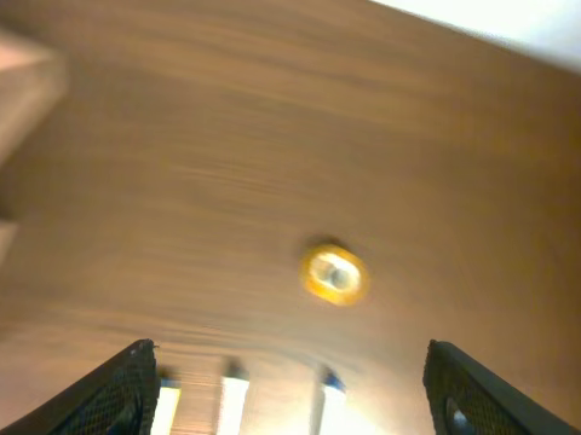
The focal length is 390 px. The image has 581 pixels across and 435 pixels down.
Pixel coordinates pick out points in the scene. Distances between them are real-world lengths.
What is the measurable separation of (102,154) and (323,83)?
0.244m

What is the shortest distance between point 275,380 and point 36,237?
0.870 feet

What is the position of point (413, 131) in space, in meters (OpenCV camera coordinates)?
(0.144, -0.102, 0.459)

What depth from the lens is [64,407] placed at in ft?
0.203

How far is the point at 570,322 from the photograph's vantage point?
48.4 cm

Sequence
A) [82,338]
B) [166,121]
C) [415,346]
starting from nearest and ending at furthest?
[82,338]
[166,121]
[415,346]

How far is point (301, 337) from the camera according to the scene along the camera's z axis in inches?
16.02

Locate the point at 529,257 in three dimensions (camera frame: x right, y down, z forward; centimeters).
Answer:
(29.5, 5.0, 47.9)

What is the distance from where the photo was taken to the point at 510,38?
49.5 cm

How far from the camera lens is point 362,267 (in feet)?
1.399

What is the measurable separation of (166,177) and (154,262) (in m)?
0.085

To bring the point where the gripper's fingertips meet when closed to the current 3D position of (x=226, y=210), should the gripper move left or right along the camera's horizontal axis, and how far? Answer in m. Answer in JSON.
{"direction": "left", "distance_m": 0.065}

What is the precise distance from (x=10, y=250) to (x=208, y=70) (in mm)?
256

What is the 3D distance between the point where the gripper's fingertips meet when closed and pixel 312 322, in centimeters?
32.6

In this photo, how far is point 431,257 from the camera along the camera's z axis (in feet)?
1.471

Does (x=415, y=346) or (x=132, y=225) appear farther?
(x=415, y=346)

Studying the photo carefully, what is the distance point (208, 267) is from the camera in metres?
0.393

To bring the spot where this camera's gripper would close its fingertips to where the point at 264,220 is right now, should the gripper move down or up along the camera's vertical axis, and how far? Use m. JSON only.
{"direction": "up", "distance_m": 0.031}

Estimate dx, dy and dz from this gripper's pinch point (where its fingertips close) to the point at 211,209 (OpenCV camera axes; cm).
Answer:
(-8.1, -4.2, 30.4)

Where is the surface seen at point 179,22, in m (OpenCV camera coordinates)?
(-0.116, -0.205, 0.410)

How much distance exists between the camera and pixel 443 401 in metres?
0.085

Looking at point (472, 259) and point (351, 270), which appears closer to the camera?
point (351, 270)

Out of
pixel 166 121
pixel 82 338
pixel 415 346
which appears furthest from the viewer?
pixel 415 346

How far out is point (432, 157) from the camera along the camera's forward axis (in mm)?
461

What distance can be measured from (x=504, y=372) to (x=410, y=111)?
327 millimetres

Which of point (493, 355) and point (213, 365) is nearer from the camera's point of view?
point (213, 365)

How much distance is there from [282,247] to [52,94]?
268mm
